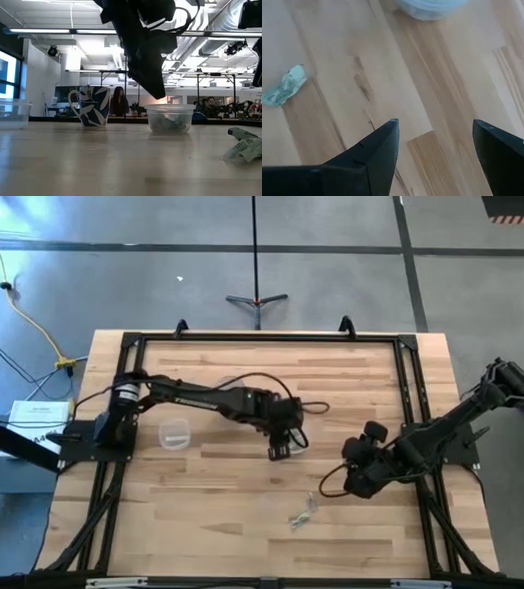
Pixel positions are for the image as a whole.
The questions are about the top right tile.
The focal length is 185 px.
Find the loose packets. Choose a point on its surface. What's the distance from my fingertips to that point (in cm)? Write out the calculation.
Where the fingertips would meet: at (437, 126), depth ≈ 10.9 cm
Loose packets: at (283, 85), depth ≈ 17.2 cm
Forward = object depth − fingertip depth = 17.2 − 10.9 = 6.3 cm
Right of the fingertips ≈ -13.9 cm
Down from the fingertips ≈ -2.8 cm
Distance = √(forward² + right² + down²) = √(6.3² + (-13.9)² + (-2.8)²) = 15.5 cm
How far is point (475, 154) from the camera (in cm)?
19.9
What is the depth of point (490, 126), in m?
0.095
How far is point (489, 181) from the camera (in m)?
0.087
